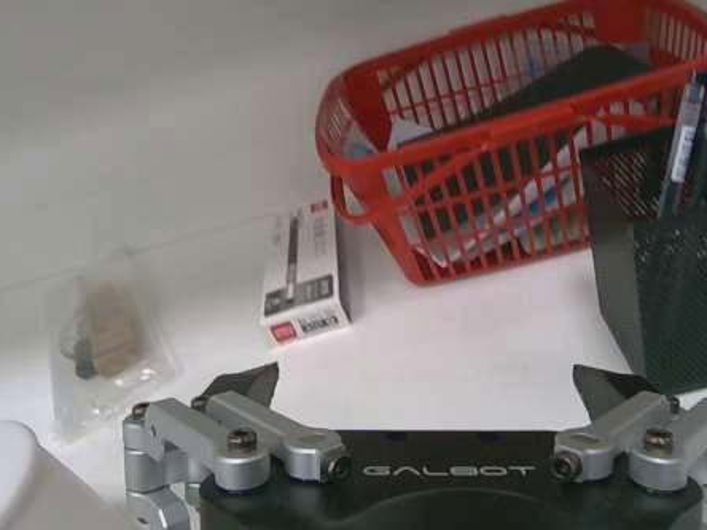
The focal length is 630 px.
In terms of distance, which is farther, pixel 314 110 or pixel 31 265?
pixel 31 265

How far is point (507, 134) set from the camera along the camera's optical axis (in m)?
0.323

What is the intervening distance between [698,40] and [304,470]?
373 millimetres

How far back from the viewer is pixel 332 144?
41.1 cm

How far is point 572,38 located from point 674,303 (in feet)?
0.935

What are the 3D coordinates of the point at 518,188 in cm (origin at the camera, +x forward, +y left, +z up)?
(36.5, -9.8, 4.6)

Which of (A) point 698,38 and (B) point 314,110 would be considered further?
(B) point 314,110

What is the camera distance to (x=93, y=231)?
0.597 m

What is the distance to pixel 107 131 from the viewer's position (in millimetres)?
537

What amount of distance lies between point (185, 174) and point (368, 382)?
0.284 m

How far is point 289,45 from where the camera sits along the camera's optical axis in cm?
48.9

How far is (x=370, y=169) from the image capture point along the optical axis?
351 mm

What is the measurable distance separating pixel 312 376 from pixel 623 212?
220mm

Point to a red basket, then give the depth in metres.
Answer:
(508, 151), 0.350 metres

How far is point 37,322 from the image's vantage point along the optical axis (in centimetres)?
56.9

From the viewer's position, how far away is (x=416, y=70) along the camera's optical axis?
0.487m

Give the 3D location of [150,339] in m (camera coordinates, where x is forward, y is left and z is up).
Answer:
(0.471, 0.148, -0.054)
